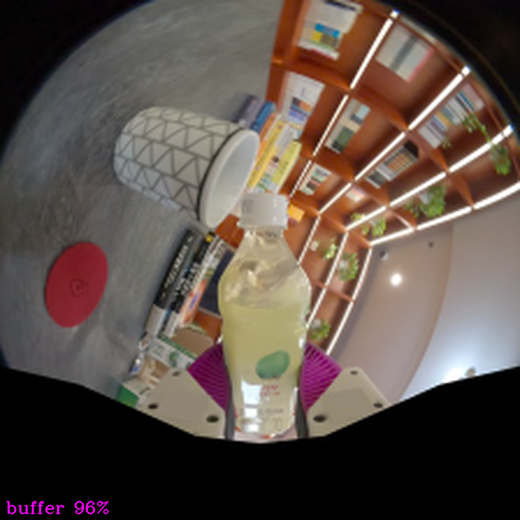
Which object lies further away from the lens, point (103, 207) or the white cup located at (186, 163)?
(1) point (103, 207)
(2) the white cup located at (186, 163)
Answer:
(1)
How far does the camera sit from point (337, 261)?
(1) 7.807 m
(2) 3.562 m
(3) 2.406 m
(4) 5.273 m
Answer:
(3)
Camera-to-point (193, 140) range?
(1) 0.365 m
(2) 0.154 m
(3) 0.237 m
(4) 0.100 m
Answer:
(4)
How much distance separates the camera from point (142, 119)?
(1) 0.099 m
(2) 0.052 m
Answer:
(1)
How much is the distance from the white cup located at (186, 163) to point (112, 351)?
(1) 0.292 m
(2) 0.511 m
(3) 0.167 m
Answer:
(1)
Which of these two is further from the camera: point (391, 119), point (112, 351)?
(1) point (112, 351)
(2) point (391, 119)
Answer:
(2)
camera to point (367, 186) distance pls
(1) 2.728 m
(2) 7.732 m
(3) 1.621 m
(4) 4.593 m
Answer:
(3)
